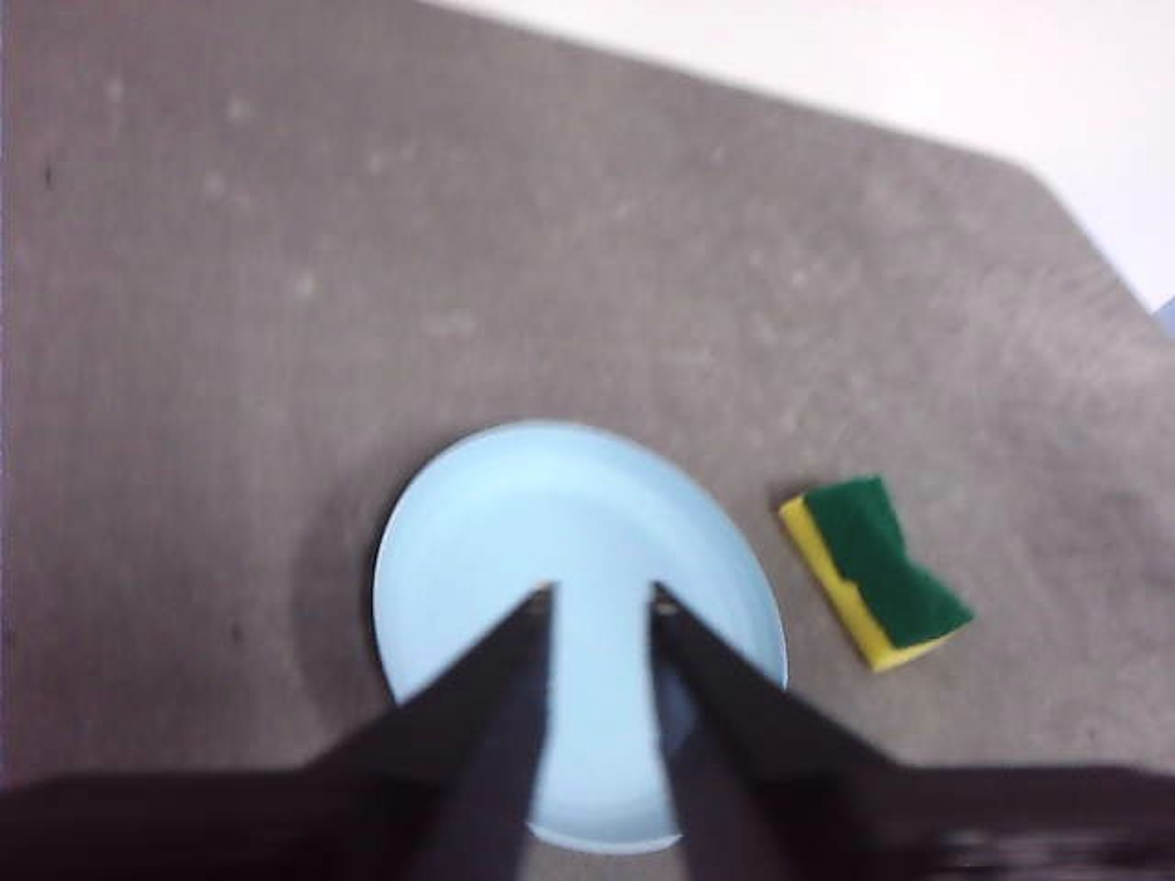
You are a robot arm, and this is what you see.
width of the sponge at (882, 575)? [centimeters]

5.6 cm.

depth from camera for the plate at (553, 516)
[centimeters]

42.8 cm.

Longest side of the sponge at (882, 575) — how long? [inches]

4.2 in.

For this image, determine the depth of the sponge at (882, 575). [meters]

0.480 m.

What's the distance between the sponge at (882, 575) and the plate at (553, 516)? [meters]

0.197 m.

